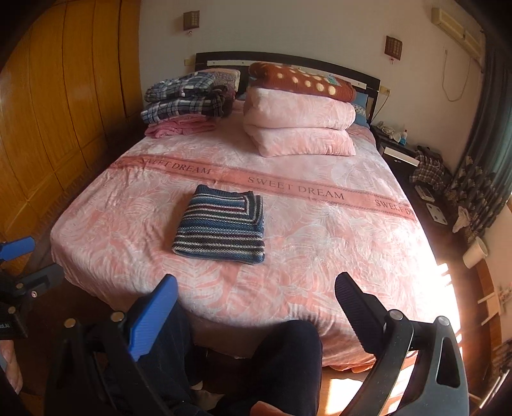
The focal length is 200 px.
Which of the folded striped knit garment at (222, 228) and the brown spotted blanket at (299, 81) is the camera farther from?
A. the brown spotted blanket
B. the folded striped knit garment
A. the brown spotted blanket
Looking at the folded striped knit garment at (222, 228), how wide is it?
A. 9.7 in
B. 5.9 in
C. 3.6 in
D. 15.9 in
A. 9.7 in
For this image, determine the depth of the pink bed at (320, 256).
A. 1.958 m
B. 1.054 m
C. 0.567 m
C. 0.567 m
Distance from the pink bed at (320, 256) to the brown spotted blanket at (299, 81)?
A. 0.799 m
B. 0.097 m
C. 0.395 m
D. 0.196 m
A. 0.799 m
